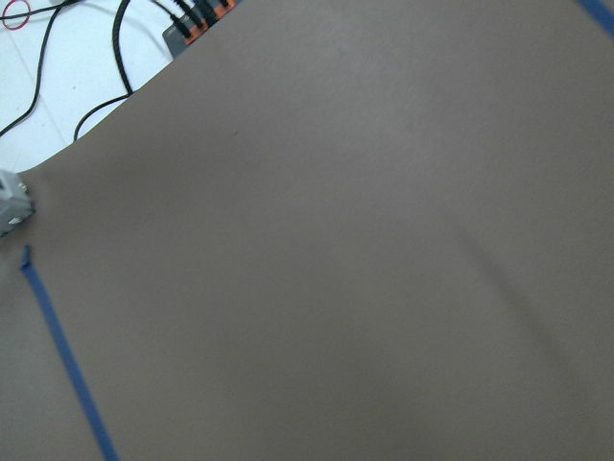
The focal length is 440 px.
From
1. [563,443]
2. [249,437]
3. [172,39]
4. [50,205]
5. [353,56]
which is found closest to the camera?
[563,443]

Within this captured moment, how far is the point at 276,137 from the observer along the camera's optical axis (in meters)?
0.30

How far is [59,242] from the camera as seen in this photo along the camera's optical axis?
1.077 feet

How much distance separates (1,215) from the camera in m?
0.32

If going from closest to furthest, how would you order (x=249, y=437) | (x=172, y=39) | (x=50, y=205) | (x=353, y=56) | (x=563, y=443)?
(x=563, y=443)
(x=249, y=437)
(x=353, y=56)
(x=50, y=205)
(x=172, y=39)

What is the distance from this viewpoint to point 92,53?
1.587ft

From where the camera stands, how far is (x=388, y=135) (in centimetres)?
27.7

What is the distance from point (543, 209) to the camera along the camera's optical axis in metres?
0.25

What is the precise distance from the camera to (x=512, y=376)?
0.24 metres

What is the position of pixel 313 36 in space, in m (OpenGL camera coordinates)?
(0.003, 0.131, -0.302)

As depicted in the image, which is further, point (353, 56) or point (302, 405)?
point (353, 56)

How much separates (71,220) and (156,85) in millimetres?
118

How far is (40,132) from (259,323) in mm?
375

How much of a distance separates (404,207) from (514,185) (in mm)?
63

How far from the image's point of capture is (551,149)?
25.2 cm

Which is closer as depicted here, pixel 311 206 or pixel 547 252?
pixel 547 252

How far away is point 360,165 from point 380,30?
0.09 m

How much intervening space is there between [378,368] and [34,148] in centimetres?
44.5

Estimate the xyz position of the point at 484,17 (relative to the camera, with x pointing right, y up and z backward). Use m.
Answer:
(0.108, 0.130, -0.273)

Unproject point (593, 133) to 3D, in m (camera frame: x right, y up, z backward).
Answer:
(0.159, 0.053, -0.247)

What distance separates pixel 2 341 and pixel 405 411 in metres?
0.29

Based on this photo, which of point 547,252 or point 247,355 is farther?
point 247,355

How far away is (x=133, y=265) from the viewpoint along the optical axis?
1.014ft
